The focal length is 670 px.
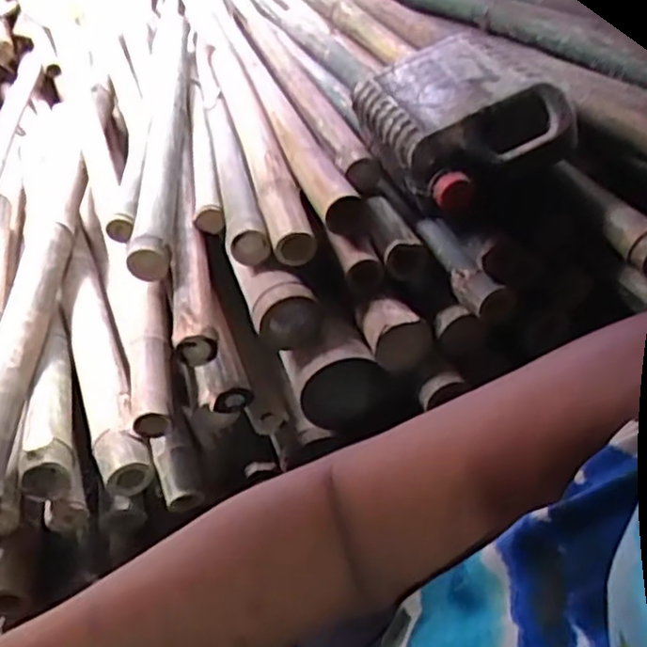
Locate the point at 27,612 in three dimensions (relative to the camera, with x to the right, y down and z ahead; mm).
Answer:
(-353, 345, 804)

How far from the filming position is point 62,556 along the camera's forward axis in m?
0.85

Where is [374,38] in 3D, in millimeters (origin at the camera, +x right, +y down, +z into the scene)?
(86, -479, 1131)

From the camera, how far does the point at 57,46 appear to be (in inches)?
69.31

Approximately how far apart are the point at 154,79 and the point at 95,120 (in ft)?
0.47

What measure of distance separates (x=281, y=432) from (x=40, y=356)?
0.35 m

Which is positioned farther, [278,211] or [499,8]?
[499,8]

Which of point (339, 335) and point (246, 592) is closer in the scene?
point (246, 592)

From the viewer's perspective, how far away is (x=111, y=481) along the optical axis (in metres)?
0.81

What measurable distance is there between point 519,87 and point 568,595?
0.57 metres

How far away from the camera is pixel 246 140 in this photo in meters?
0.90

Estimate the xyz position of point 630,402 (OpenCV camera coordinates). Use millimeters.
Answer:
(127, 33, 280)

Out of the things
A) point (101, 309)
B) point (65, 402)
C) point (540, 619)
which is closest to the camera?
point (540, 619)

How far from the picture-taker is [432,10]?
3.508ft

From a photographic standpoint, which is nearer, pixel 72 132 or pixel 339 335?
pixel 339 335

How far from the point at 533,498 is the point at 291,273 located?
1.617ft

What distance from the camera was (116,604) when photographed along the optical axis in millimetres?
364

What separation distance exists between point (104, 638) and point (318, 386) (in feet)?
1.38

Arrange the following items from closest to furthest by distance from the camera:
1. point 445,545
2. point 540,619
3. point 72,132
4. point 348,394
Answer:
point 540,619 < point 445,545 < point 348,394 < point 72,132

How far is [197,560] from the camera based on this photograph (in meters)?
0.39

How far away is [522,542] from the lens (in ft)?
0.95

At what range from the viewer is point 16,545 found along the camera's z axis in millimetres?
820

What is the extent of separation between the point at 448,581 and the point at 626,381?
134 millimetres
